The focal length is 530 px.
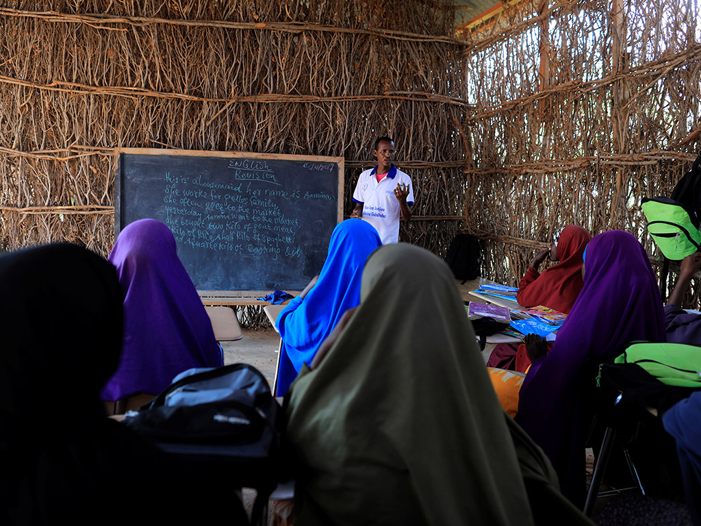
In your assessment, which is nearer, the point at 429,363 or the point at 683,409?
the point at 429,363

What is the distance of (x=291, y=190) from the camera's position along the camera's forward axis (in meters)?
5.21

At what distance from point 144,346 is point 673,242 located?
3.05 meters

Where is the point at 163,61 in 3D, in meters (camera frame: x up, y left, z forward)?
(1.93, 1.80, 5.03)

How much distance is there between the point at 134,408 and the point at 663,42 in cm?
384

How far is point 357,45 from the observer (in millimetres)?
5435

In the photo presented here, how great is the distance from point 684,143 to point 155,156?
424 centimetres

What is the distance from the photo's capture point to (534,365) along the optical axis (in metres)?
2.32

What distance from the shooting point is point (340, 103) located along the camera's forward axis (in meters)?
5.45

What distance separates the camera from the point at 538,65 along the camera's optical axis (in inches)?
190

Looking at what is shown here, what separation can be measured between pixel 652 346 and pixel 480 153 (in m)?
4.16

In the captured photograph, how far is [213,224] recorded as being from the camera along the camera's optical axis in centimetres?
508

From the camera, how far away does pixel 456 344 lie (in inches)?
44.7

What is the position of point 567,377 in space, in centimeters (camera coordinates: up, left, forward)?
(-45, -84, 209)

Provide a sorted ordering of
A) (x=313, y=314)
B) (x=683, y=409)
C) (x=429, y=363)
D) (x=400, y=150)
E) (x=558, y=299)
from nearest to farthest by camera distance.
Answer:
(x=429, y=363) → (x=683, y=409) → (x=313, y=314) → (x=558, y=299) → (x=400, y=150)

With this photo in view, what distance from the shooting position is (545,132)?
476 centimetres

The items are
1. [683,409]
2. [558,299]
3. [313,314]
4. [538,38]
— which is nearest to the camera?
[683,409]

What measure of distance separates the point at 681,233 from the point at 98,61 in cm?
501

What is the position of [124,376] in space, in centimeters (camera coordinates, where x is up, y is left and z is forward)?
(-43, 86, 200)

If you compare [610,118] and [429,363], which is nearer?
[429,363]

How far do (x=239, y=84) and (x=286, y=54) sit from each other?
560mm

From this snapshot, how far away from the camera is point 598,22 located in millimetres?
4103

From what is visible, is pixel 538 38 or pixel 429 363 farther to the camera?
pixel 538 38
